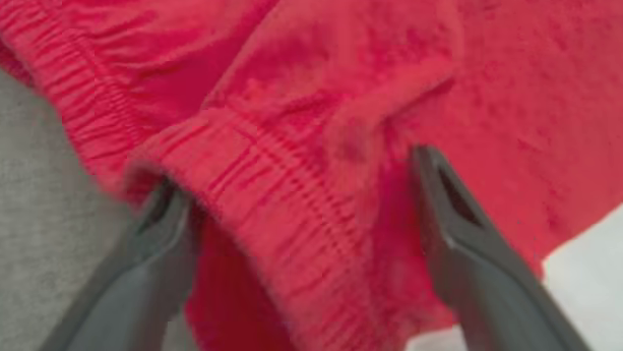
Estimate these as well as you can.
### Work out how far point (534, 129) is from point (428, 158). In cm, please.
4.4 cm

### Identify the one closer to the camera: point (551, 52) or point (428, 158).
Point (428, 158)

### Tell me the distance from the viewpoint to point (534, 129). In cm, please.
12.6 cm

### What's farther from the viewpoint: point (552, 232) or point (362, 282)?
Point (552, 232)

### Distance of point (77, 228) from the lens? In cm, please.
15.9 cm

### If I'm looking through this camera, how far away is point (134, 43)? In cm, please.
14.5 cm

